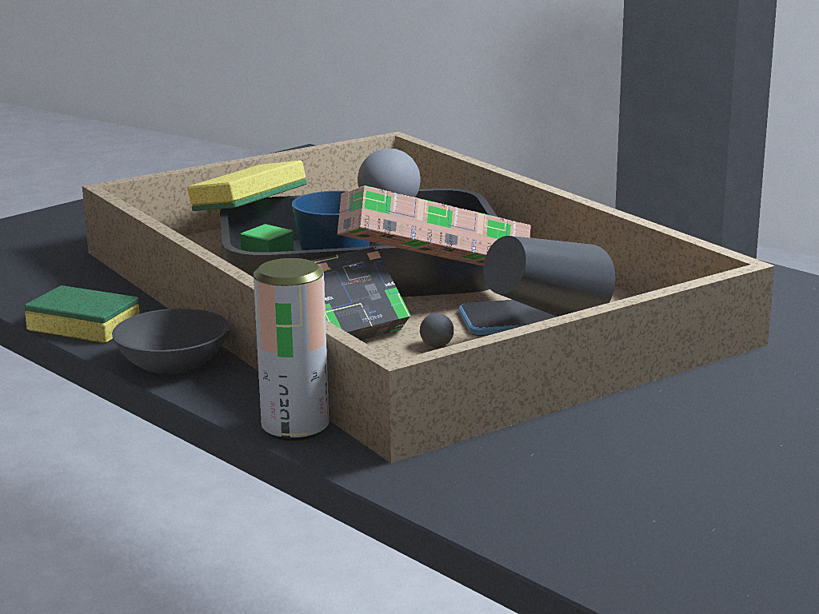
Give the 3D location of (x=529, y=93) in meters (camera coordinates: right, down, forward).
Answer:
(0.347, -0.615, 4.090)

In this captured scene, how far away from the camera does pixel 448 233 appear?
4.277 ft

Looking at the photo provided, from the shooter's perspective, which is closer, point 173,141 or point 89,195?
point 89,195

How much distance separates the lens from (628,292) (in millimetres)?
1387

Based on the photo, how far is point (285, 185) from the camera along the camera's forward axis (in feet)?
4.952

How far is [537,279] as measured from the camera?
1212 millimetres

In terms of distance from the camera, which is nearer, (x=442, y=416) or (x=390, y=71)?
(x=442, y=416)

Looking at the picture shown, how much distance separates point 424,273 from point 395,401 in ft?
1.141

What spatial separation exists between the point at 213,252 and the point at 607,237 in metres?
0.422

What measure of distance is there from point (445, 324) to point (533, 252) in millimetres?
103

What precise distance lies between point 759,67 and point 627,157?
32.6cm

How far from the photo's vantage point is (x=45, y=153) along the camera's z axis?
4.794m

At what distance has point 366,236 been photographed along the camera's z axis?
1.287 meters

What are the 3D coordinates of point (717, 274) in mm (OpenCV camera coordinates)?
(265, -28, 1218)

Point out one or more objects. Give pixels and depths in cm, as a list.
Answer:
- cup [549,273]: 121.7 cm
- bowl [169,336]: 126.8 cm

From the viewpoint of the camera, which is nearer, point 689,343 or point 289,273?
point 289,273

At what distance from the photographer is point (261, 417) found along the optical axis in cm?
110.8

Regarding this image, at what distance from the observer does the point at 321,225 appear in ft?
4.507
